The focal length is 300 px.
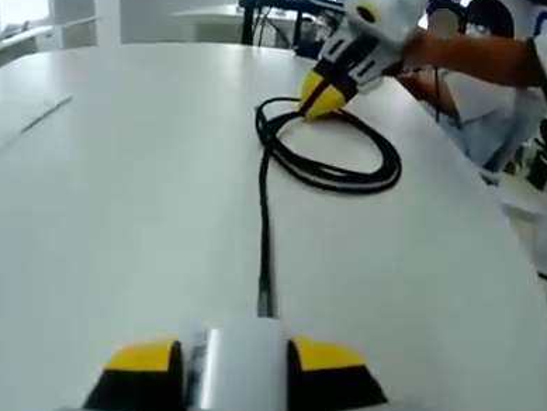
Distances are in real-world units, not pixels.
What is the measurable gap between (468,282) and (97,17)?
14.451 ft

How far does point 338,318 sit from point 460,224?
6.40 inches

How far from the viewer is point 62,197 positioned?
191mm

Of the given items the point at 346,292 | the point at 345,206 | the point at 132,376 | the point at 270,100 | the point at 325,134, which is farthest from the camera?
the point at 270,100

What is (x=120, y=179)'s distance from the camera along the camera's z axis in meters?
0.217

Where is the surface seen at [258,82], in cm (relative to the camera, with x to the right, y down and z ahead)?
(-2.0, -19.4, 44.1)

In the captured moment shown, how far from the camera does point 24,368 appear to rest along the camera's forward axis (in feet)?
0.304

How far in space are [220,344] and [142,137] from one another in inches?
9.54

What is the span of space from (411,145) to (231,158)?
0.742 ft

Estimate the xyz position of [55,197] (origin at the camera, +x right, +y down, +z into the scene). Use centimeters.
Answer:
(-17.2, -0.6, 18.9)

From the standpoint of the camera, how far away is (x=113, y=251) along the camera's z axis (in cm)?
16.3

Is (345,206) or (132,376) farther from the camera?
(345,206)

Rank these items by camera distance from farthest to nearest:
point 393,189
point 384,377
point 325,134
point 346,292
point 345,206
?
point 325,134 > point 393,189 > point 345,206 > point 346,292 > point 384,377

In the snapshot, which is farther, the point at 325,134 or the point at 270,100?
the point at 270,100

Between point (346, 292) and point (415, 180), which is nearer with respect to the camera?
point (346, 292)

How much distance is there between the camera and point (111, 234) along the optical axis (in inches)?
6.81

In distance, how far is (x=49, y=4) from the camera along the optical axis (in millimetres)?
2869

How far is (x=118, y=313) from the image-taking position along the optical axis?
0.437ft

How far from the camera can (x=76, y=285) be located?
13.9 centimetres

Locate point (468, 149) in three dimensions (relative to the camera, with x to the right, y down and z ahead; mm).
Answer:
(627, -169, 779)

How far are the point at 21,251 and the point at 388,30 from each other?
0.374 meters

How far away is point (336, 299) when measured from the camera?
162mm

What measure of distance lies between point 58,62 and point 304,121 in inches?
26.49
